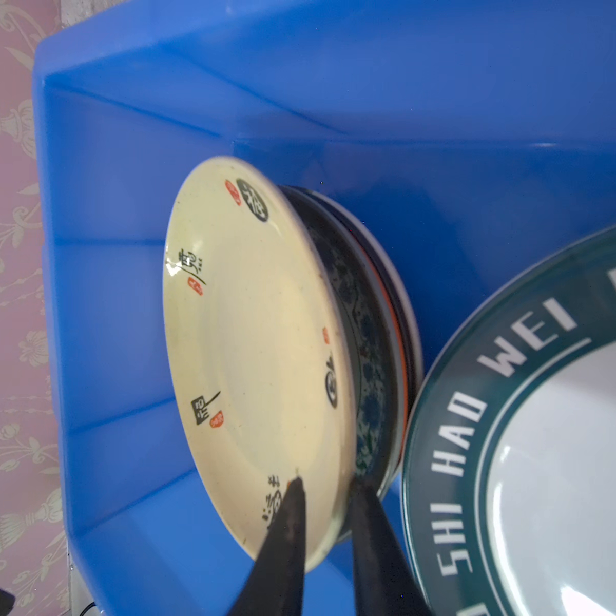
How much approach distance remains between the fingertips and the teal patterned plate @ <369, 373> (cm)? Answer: 3.6 cm
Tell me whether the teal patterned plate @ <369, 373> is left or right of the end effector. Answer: right
